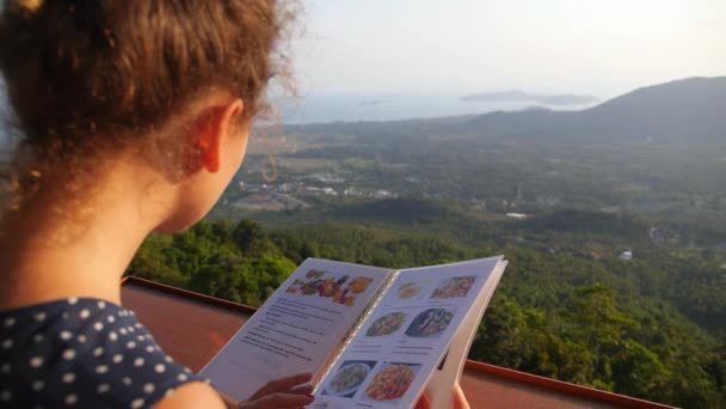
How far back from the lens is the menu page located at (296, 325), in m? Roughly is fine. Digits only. 1.13
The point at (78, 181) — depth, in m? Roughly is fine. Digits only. 0.74
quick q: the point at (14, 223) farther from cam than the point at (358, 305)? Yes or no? no
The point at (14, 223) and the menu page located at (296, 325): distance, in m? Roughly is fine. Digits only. 0.47
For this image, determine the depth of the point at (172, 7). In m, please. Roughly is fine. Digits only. 0.72
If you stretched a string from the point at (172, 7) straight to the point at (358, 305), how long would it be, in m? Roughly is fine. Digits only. 0.52
